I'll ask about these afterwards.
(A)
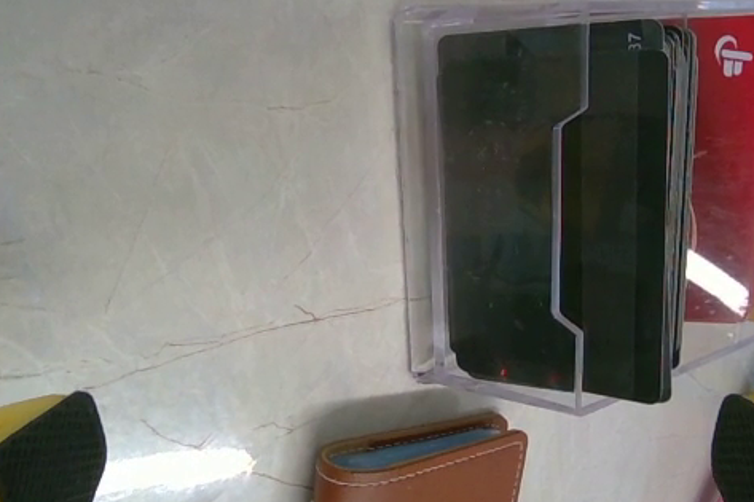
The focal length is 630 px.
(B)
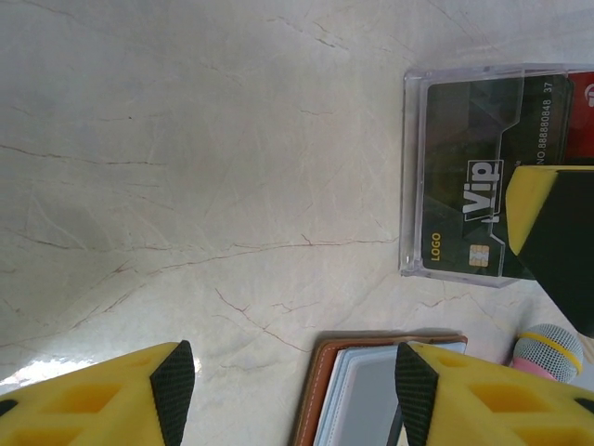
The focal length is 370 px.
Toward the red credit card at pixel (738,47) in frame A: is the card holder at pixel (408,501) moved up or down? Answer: up
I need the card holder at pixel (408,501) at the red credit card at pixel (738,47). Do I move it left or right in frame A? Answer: right
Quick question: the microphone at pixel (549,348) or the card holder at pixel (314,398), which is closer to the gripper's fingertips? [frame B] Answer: the card holder
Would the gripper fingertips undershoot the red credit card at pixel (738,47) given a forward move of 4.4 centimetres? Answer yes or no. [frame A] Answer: yes
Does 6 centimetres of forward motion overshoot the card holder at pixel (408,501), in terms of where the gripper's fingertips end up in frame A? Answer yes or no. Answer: yes
